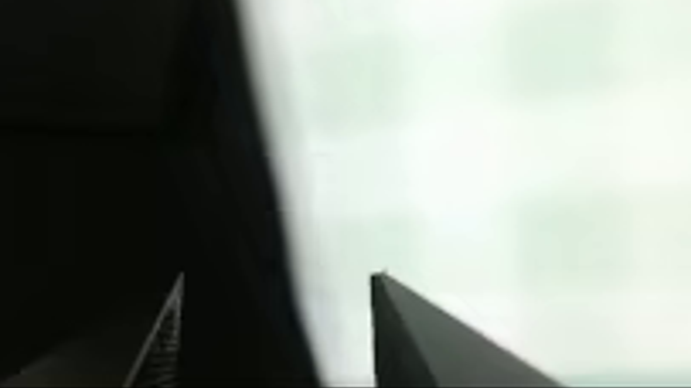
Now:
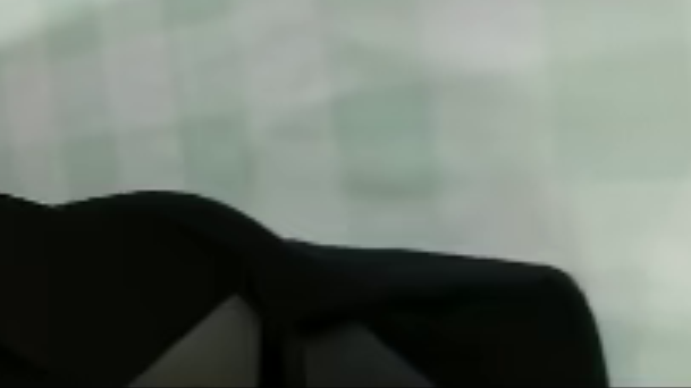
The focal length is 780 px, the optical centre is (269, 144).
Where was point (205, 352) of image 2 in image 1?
on the gripper
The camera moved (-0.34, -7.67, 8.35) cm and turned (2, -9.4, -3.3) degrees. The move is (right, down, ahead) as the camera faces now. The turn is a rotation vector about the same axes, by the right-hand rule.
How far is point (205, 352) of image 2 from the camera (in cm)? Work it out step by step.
Match in image 1: it moves with the camera, so can't triangulate
Depth ≈ 14.3 cm
